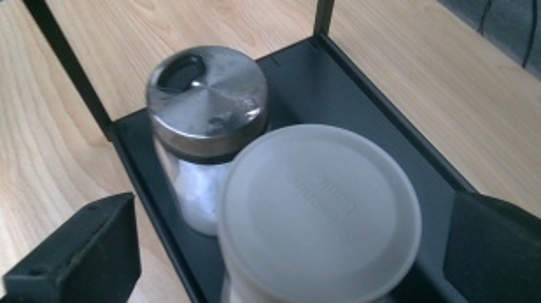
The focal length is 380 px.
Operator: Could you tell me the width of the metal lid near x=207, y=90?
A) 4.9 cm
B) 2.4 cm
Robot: A
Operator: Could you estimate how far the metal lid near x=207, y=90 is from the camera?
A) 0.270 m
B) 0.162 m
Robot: B
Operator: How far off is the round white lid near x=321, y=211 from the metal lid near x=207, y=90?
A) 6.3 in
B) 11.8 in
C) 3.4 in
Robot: C
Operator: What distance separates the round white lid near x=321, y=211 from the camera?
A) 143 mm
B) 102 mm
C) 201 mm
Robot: B
